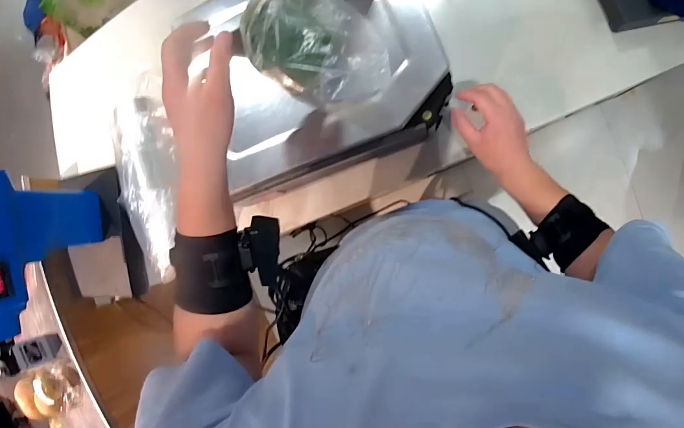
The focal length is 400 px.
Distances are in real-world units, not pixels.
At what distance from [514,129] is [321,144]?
23.9 cm

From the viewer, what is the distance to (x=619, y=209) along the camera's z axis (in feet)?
4.11

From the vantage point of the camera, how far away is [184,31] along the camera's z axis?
0.32m

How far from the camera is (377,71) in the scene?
39.0cm

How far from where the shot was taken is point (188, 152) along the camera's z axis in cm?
32.6

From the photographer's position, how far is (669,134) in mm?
1151

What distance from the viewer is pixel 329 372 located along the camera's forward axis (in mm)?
249

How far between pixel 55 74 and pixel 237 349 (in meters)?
0.89

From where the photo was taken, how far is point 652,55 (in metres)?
0.51

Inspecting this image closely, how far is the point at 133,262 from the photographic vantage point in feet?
2.30

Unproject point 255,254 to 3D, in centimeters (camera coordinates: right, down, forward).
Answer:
(-8.7, 4.1, 39.2)

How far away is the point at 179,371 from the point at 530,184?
1.415 feet

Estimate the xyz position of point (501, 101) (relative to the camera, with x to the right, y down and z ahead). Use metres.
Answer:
(0.194, -0.136, 0.448)

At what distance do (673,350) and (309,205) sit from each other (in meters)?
0.54

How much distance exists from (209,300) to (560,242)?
15.41 inches

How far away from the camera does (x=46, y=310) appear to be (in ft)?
2.24

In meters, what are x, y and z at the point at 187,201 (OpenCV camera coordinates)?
(-0.138, -0.009, 0.339)
